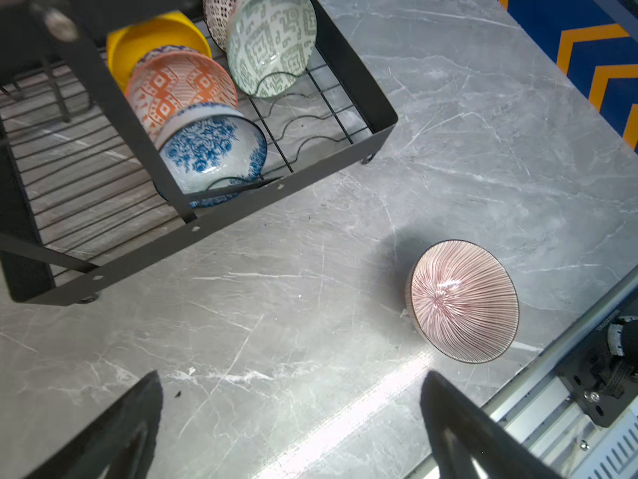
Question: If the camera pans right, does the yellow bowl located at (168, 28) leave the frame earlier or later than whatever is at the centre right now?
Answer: earlier

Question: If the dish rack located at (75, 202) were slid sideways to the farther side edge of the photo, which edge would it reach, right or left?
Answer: right

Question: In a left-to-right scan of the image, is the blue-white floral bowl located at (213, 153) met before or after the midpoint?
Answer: before

